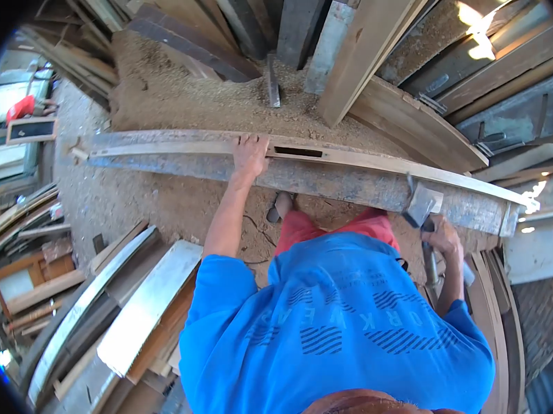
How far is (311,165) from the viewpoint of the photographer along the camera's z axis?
2.142ft

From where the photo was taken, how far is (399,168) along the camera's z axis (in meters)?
0.494

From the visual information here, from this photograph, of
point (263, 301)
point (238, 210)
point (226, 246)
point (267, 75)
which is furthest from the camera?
point (267, 75)

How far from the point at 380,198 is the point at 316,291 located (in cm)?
46.3

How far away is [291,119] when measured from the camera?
103.7cm

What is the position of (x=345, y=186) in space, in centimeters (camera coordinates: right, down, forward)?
(21.8, -6.5, 65.0)

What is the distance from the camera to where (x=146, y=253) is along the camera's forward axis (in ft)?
4.796

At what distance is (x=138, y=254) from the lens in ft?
4.691

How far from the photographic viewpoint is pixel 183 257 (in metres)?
1.347

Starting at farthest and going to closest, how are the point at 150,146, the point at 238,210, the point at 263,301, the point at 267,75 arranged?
the point at 267,75 → the point at 150,146 → the point at 238,210 → the point at 263,301

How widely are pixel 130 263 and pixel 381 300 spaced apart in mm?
1788

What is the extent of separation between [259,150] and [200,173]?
1.007ft

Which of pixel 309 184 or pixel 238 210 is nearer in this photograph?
pixel 238 210

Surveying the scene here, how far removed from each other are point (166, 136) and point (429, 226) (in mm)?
932

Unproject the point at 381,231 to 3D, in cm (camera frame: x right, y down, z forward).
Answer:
(33.1, 7.6, 61.1)

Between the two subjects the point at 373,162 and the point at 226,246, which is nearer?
the point at 226,246

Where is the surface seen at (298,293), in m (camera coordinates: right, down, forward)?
(0.032, 0.130, 0.302)

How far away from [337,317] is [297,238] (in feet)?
1.485

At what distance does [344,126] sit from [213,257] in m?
0.945

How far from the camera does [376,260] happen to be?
37.6 centimetres

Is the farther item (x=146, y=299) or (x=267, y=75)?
(x=146, y=299)

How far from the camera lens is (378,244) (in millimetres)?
533

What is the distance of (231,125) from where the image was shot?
3.443ft
